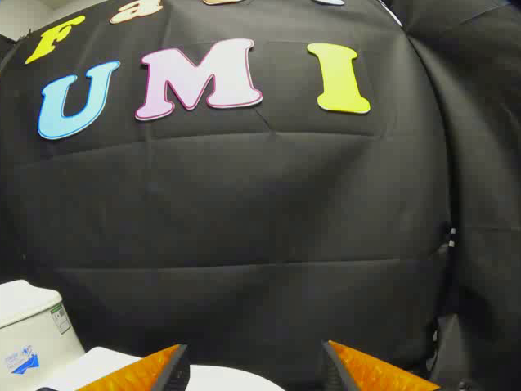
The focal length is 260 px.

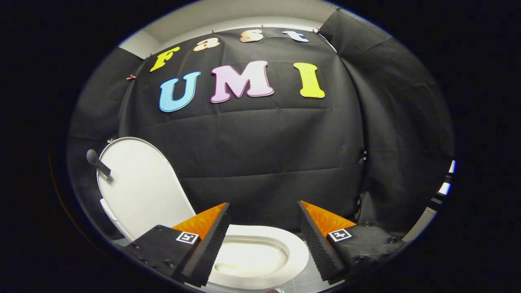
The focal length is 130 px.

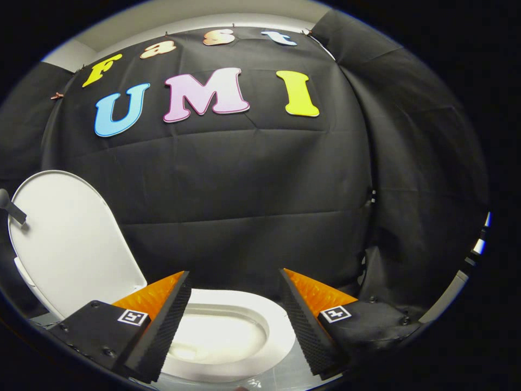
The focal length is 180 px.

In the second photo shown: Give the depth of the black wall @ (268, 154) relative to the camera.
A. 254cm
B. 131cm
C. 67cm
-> C.
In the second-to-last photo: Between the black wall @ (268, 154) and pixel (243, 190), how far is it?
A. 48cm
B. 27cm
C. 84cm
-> B.
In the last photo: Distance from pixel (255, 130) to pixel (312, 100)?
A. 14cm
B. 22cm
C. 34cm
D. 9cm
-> C.
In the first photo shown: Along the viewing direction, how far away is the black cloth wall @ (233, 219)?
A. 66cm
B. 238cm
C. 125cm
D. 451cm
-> A.
